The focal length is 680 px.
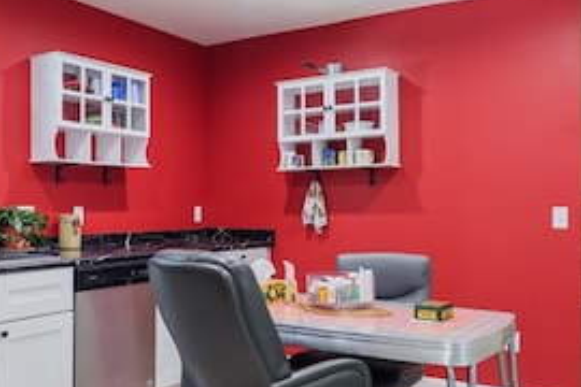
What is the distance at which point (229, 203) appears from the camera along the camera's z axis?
17.3ft

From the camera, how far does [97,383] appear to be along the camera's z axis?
3.34 meters

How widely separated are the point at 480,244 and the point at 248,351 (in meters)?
2.68

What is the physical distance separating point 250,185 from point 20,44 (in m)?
2.05

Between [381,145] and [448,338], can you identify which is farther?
[381,145]

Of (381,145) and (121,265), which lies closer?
(121,265)

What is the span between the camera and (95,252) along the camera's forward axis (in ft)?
12.7

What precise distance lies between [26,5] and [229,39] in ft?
5.86

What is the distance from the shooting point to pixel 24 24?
379cm

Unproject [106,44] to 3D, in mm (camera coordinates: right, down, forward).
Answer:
(-1234, -995, 4391)

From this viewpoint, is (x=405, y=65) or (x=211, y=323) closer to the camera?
(x=211, y=323)

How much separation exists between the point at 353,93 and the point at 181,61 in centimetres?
141

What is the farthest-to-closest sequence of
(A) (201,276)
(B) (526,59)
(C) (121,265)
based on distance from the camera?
(B) (526,59), (C) (121,265), (A) (201,276)

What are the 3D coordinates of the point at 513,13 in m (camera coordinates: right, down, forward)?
(1.30, -1.07, 4.22)

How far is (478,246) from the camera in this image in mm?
4315

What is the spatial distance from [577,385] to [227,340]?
280cm

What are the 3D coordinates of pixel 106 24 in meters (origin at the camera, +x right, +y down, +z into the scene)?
(-1.23, -1.12, 4.39)

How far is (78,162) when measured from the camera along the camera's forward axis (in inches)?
155

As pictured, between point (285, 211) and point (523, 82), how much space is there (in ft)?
5.99

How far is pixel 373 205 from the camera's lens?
4.68 m

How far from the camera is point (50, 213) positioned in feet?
12.9

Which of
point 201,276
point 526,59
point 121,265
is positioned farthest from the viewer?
point 526,59

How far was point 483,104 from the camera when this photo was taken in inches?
170
